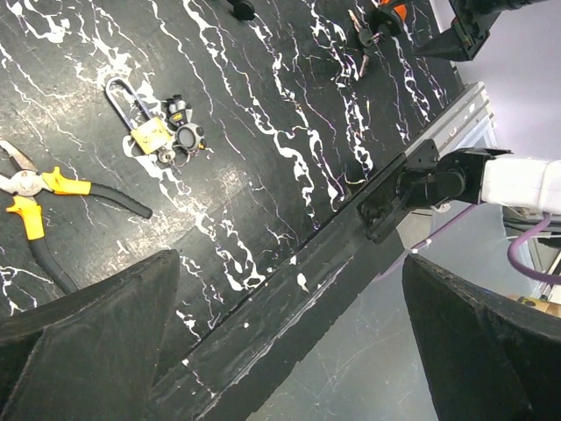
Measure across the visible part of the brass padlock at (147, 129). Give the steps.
Actual size ≈ 9.0 cm
Opposite edges: (114, 78), (169, 161)
Apparent size = √((169 − 114)² + (161 − 78)²) = 100 px
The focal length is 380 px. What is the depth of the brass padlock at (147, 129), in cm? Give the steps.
Distance = focal length × actual size ÷ apparent size = 380 × 9.0 ÷ 100 = 34.2 cm
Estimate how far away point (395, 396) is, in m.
0.60
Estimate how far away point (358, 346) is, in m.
0.55
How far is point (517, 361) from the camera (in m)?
0.07
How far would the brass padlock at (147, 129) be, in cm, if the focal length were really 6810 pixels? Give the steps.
Distance = focal length × actual size ÷ apparent size = 6810 × 9.0 ÷ 100 = 612.9 cm
